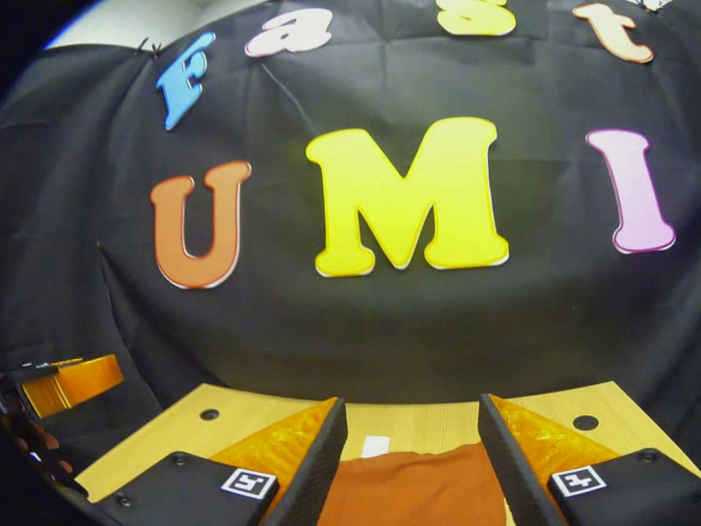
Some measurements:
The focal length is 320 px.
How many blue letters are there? There is one blue letter, an F at the upper left.
How far does the camera sit from the table at pixel (411, 421)? 57.8 cm.
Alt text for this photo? A gripper reaches over rust-orange cloth on a wooden table, with colourful letters on a black backdrop.
If I'm looking through this camera, how far away is the small white tag at pixel (375, 445)? 51.2 cm.
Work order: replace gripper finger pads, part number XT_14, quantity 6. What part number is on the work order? The part number is XT_14.
Could you estimate how far the spot at (256, 89) is from the camera? That's 57.3 cm.
In the actual world, the table at pixel (411, 421) is how far from the small white tag at pixel (375, 445)? Estimated: 10.9 cm.
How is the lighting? Bright and fairly even
